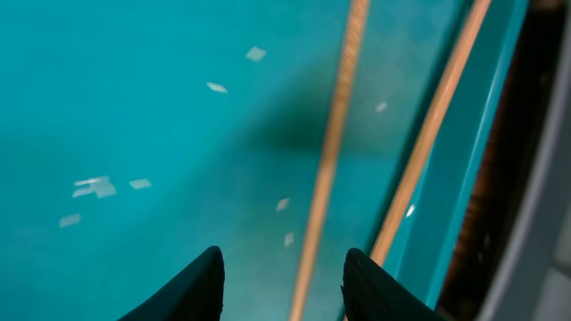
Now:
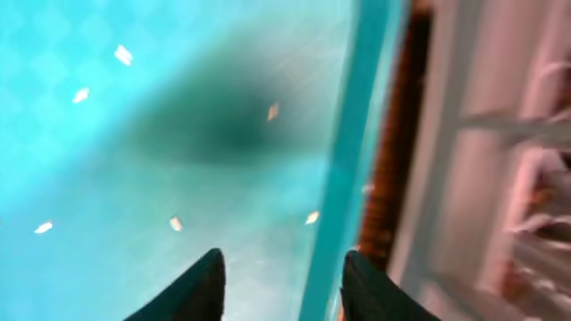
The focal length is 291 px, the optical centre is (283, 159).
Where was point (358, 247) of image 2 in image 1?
[454, 246]
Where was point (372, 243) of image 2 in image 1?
[470, 244]
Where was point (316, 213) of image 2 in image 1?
[412, 206]
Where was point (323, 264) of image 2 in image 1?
[419, 258]
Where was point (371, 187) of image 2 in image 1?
[471, 187]
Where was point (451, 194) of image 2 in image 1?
out of view
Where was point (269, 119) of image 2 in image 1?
[374, 117]
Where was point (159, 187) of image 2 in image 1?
[272, 174]
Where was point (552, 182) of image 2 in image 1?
out of view
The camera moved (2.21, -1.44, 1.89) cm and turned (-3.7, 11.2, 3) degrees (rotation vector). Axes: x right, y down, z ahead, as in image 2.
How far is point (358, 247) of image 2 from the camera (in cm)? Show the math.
In image 1: (454, 246)
Lens distortion: small
With the camera's turn undone = (454, 246) rotated by (3.7, -11.2, -3) degrees = (386, 213)
Shift in y = 213 − 247 = -34 px
Pixels from centre = 213 − 159 = 54 px
Depth = (focal length × move down − pixels from centre × move ahead) ÷ shift = (291 × (-1.44) − 54 × 1.89) ÷ (-34) = (-419.04 − 102.06) ÷ (-34) = -521.1 ÷ (-34) = 15.3 cm
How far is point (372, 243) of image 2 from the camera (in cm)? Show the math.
In image 1: (470, 244)
Lens distortion: small
With the camera's turn undone = (470, 244) rotated by (3.7, -11.2, -3) degrees = (399, 209)
Shift in y = 209 − 243 = -34 px
Pixels from centre = 209 − 159 = 50 px
Depth = (focal length × move down − pixels from centre × move ahead) ÷ shift = (291 × (-1.44) − 50 × 1.89) ÷ (-34) = (-419.04 − 94.5) ÷ (-34) = -513.54 ÷ (-34) = 15.1 cm
